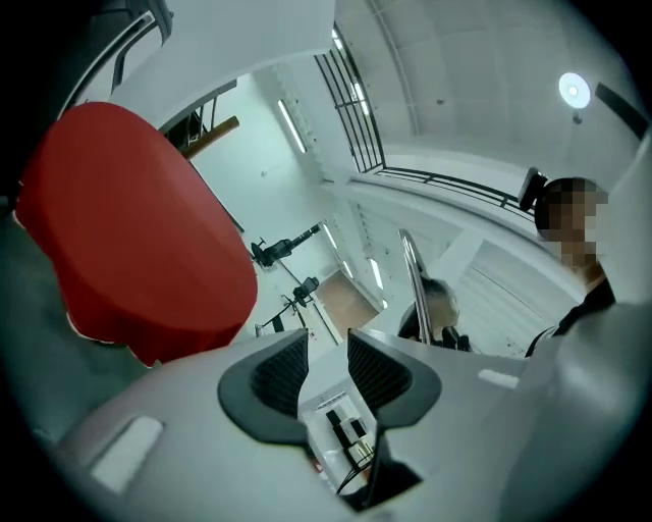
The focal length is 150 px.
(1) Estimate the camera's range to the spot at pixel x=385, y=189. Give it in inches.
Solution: 87.1
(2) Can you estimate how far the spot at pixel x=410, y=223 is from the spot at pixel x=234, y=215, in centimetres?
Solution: 371.4
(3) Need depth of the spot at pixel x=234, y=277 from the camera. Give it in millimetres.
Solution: 573
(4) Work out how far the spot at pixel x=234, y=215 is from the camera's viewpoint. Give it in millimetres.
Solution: 3364
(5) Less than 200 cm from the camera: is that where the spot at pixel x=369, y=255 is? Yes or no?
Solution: No
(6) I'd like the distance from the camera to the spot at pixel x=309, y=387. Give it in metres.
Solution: 0.837
